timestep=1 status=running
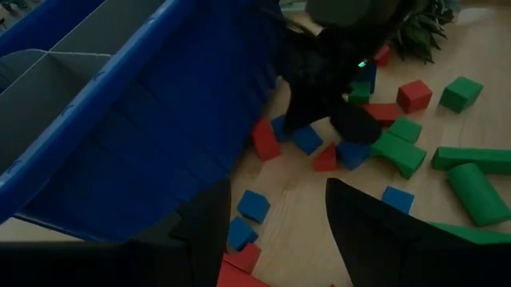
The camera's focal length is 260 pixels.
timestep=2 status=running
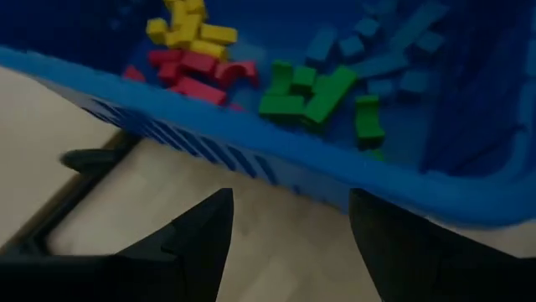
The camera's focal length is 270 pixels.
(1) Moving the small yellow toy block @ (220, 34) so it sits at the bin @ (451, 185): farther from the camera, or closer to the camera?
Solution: closer
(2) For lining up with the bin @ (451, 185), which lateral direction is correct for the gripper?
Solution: right
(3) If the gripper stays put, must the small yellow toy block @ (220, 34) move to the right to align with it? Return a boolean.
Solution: true
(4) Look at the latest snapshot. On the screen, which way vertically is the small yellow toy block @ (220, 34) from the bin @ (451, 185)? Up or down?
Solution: up
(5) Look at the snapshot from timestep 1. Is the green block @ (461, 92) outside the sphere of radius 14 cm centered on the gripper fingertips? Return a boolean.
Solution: true
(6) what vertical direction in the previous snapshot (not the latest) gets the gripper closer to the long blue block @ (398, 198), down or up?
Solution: down
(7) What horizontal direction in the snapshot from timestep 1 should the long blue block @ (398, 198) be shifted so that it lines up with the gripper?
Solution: left
